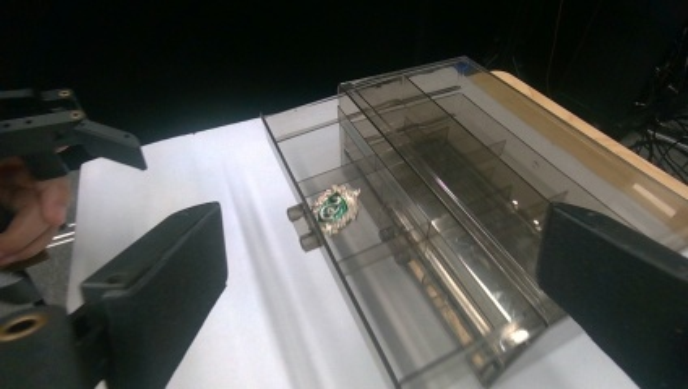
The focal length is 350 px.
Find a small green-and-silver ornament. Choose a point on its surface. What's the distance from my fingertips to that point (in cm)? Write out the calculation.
Where the fingertips would meet: pixel (371, 214), depth: about 11.2 cm
Small green-and-silver ornament: pixel (335, 208), depth: about 23.8 cm
Ahead = object depth - fingertip depth = 23.8 - 11.2 = 12.6 cm
Right of the fingertips: about -1.5 cm
Down from the fingertips: about 0.3 cm
Distance = sqrt(ahead^2 + right^2 + down^2) = sqrt(12.6^2 + (-1.5)^2 + 0.3^2) = 12.7 cm
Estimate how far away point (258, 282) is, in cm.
29.2
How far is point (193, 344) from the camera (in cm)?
25.7
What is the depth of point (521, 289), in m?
0.17
